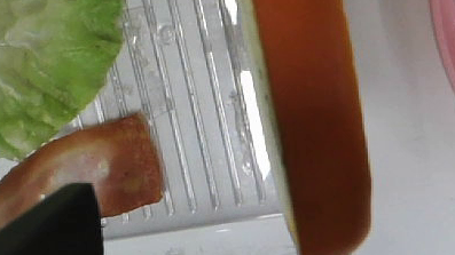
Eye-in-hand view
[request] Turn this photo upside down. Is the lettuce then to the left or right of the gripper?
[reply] Right.
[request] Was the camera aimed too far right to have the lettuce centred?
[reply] Yes.
